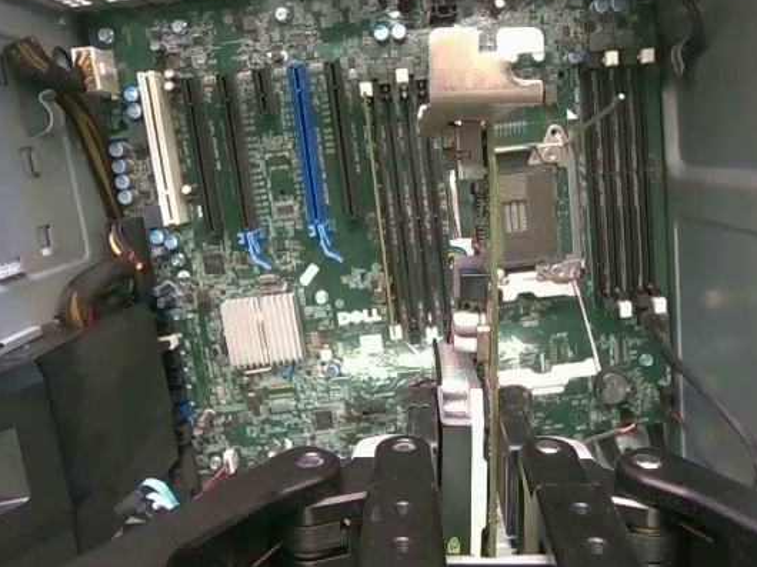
- Of the ribbed silvery heatsink and the metal-framed processor socket, how many sit further right in the photo than the metal-framed processor socket: none or one?
- None
- Is `depth(the gpu) - depth(the ribbed silvery heatsink)` positive or negative?
- Negative
- Using pixel coordinates with the origin at the top-left corner, does the gpu have a smaller x value than the ribbed silvery heatsink?
- No
- A helper must lay a rope straight from the camera to one object. Which requires the shortest rope, the ribbed silvery heatsink or the gpu?
- The gpu
